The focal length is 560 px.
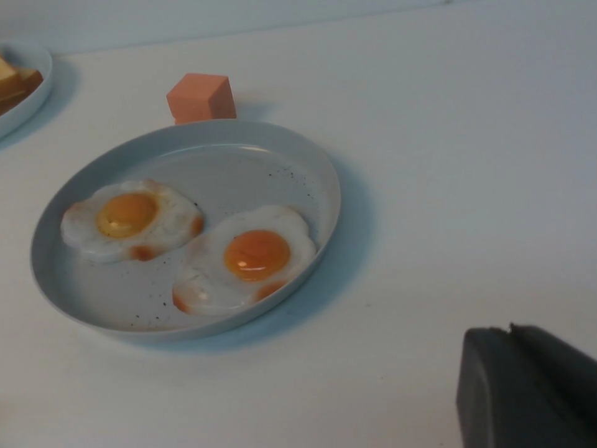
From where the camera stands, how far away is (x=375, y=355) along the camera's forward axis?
273mm

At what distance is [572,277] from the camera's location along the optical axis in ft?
0.959

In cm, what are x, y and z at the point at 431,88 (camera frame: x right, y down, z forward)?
(10.1, -10.3, 43.5)

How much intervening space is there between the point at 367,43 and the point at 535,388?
0.449 metres

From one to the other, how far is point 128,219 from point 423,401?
0.205 m

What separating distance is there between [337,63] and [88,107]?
0.215 metres

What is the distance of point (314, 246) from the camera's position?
319 mm

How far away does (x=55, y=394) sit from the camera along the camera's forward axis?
0.908ft

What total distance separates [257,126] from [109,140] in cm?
12.8

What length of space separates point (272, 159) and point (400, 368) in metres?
0.178

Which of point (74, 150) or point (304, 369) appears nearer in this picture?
point (304, 369)

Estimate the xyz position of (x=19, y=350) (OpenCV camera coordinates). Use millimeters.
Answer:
(-150, 68, 299)

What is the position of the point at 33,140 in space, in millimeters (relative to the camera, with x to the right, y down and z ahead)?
(-214, -68, 453)

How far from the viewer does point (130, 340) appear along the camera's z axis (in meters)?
0.288

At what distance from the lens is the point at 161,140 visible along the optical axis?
401 mm

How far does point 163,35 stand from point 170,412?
1.322 ft

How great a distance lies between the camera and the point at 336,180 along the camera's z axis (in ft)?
1.109

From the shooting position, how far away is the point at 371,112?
42.3cm

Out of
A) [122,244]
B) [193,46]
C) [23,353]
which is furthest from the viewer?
[193,46]

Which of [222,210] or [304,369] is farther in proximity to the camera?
[222,210]

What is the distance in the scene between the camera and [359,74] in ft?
1.524

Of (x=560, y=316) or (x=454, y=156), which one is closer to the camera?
(x=560, y=316)

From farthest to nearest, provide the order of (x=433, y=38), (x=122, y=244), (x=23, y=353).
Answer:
(x=433, y=38) > (x=122, y=244) > (x=23, y=353)
